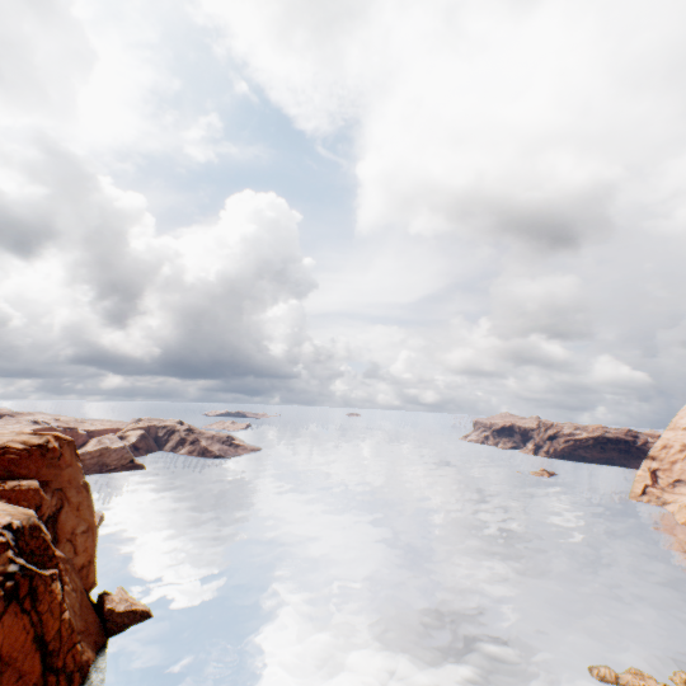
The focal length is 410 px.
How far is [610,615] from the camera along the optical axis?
51619 millimetres

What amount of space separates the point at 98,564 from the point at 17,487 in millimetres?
23296

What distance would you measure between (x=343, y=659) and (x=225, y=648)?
12.0 metres

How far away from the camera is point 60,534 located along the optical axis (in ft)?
150

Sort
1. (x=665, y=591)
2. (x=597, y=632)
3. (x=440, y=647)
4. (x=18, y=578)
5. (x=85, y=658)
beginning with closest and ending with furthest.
(x=18, y=578), (x=85, y=658), (x=440, y=647), (x=597, y=632), (x=665, y=591)

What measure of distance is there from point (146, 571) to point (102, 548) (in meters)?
12.4

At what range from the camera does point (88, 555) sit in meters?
49.5

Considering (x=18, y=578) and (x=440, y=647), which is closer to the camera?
(x=18, y=578)

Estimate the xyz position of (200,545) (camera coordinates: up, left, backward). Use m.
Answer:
(-33.55, 23.63, -65.97)

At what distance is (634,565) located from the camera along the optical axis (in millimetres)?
67389

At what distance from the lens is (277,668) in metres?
38.4

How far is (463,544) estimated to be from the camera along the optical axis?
72.7m

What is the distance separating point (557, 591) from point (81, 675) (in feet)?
187

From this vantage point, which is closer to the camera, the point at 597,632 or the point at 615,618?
the point at 597,632

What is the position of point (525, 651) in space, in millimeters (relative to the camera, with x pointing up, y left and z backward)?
(-32570, -19019, -43447)

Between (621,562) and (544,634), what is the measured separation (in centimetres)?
3210

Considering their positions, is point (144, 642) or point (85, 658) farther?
point (144, 642)

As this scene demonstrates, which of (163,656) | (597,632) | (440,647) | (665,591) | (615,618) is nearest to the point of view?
(163,656)

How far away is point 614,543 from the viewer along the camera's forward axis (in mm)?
77319

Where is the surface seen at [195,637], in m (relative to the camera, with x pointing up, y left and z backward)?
(-31.17, 15.70, -42.35)

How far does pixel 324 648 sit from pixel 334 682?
16.2ft

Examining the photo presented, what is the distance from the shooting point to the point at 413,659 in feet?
134

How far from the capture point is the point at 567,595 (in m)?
56.3
